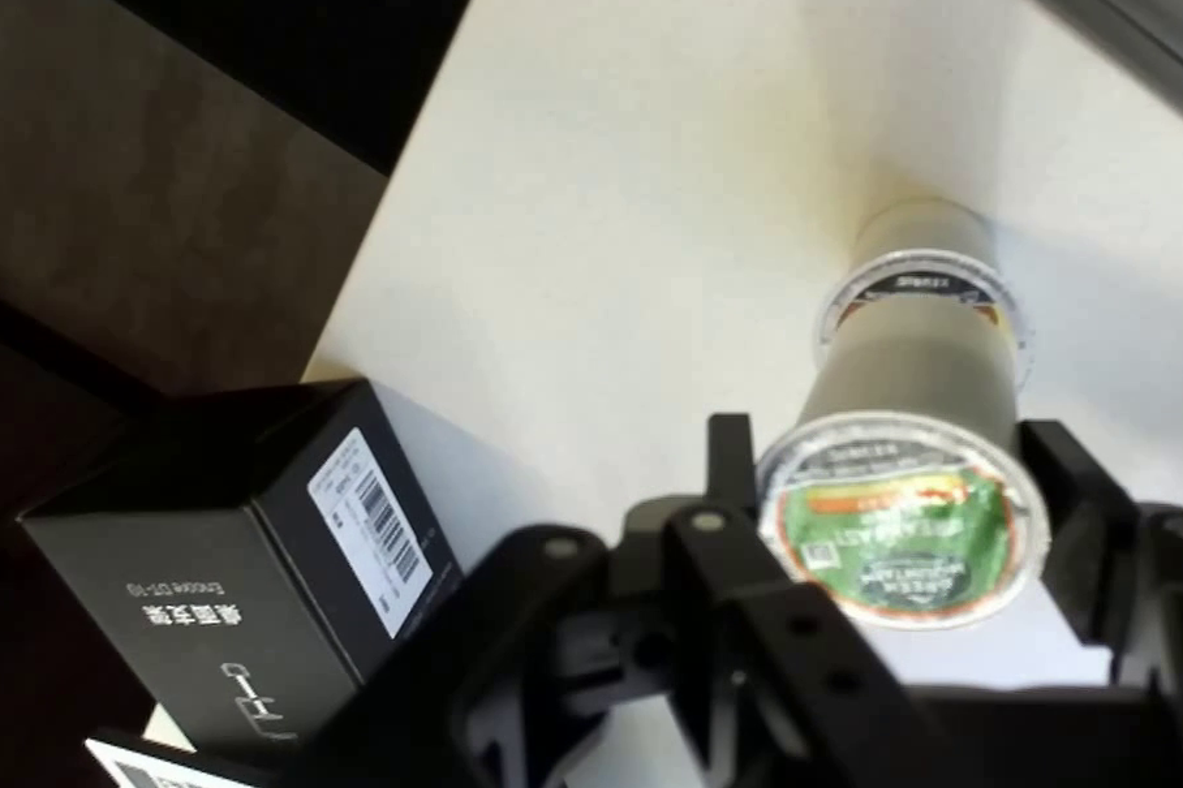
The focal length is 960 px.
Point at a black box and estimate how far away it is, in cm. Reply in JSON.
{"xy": [241, 542], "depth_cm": 27.1}
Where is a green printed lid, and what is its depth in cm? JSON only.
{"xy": [902, 509], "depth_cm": 15.3}
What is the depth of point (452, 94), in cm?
25.5
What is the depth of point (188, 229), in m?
1.439
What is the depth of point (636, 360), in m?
0.292
